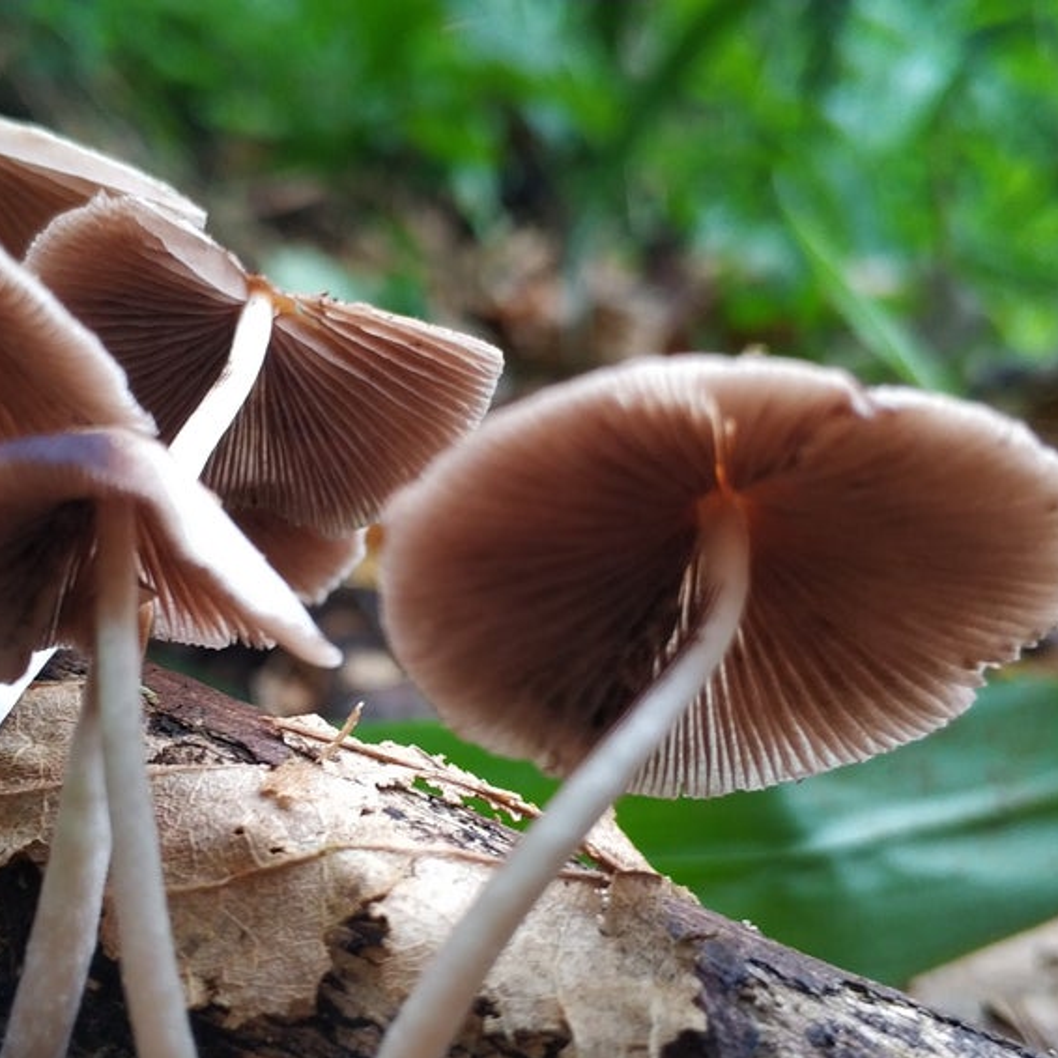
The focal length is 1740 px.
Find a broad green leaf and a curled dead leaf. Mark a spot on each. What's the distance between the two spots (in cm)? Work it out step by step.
Broad green leaf: pixel (924, 827), depth ~ 18.3 cm
Curled dead leaf: pixel (419, 888), depth ~ 12.5 cm
Difference across the image ~ 5.2 cm
Depth difference = 18.3 - 12.5 = 5.8 cm
Distance = sqrt(difference across the image**2 + depth difference**2) = sqrt(5.2**2 + 5.8**2) = 7.8 cm
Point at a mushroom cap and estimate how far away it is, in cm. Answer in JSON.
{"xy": [830, 561], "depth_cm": 12.8}
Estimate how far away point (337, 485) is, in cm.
15.4
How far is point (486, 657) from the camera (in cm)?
12.6
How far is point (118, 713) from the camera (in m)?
0.11
